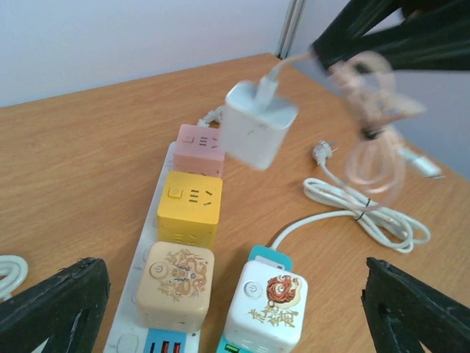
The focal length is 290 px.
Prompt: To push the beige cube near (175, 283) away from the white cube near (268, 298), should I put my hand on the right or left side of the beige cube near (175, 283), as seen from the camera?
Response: right

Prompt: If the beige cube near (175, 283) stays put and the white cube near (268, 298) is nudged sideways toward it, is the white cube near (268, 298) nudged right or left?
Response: left

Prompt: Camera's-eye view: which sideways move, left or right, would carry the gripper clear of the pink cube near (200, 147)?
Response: right

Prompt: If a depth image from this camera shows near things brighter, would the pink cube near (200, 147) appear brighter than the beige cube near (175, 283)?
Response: no

